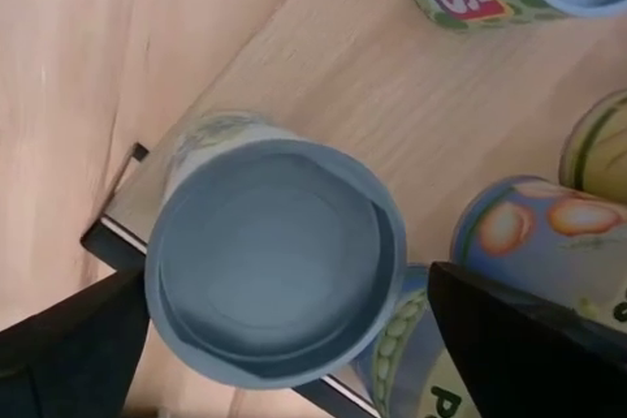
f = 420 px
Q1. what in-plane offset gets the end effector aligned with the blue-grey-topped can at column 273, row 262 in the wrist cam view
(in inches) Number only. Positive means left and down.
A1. (+0.3, -0.2)

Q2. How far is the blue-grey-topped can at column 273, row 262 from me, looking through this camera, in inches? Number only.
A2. 4.2

